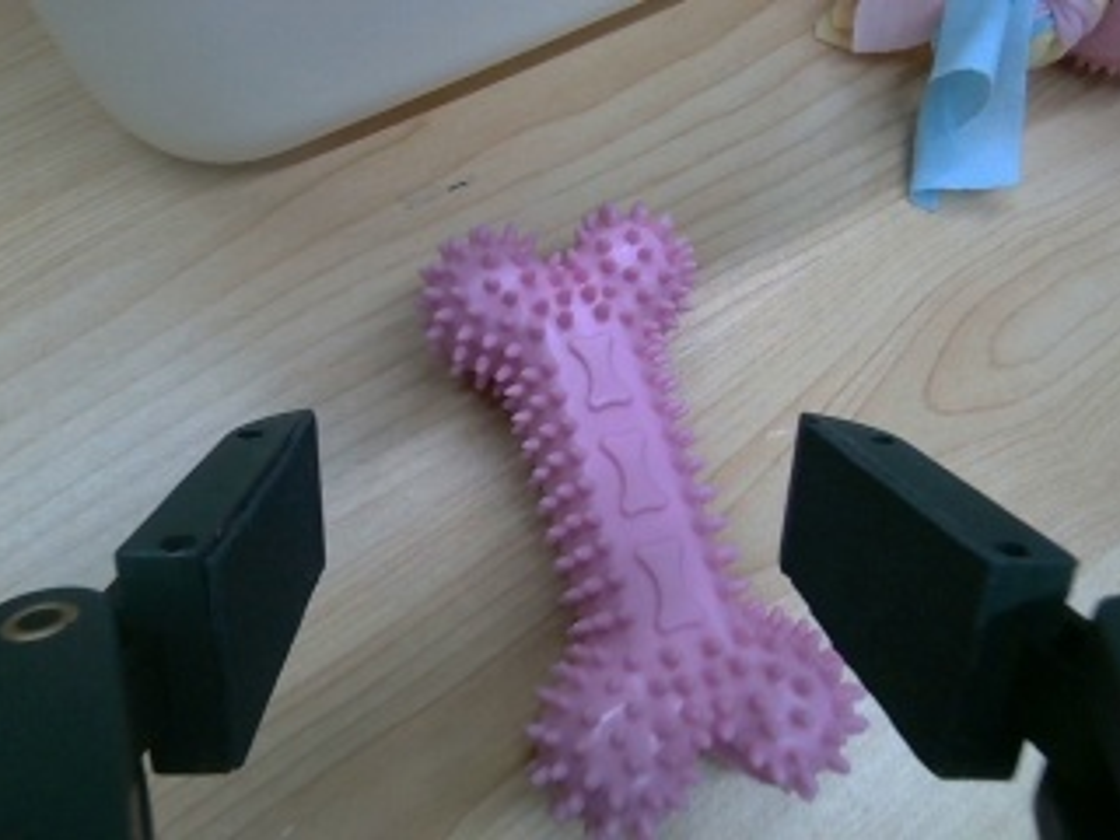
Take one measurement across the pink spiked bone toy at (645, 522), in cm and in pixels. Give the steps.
Physical span: about 10.0 cm
Opposite edges: (577, 235), (700, 750)
Span in pixels = sqrt((700 - 577)^2 + (750 - 235)^2) = 529 px
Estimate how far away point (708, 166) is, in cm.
19.5
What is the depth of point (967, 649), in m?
0.069
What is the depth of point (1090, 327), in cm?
18.5
